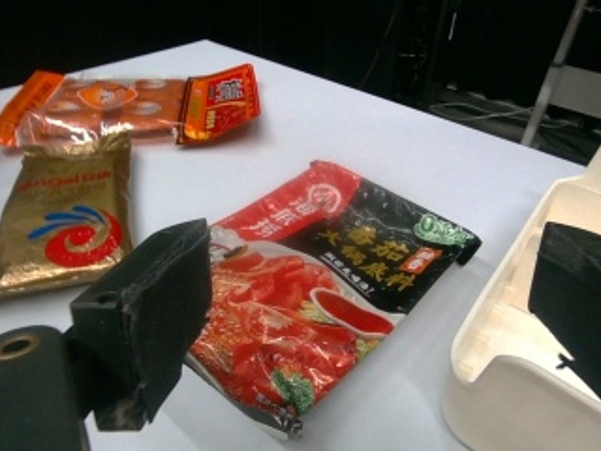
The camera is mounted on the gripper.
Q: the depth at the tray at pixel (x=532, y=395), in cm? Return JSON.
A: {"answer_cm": 14.3}
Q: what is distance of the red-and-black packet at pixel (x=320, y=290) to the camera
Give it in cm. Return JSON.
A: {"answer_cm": 24.1}
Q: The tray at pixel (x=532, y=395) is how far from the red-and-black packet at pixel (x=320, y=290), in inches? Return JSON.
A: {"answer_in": 4.9}
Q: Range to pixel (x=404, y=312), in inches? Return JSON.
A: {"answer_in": 9.3}
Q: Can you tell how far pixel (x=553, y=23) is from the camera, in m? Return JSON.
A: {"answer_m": 1.733}
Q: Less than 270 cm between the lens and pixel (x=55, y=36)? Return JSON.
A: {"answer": true}
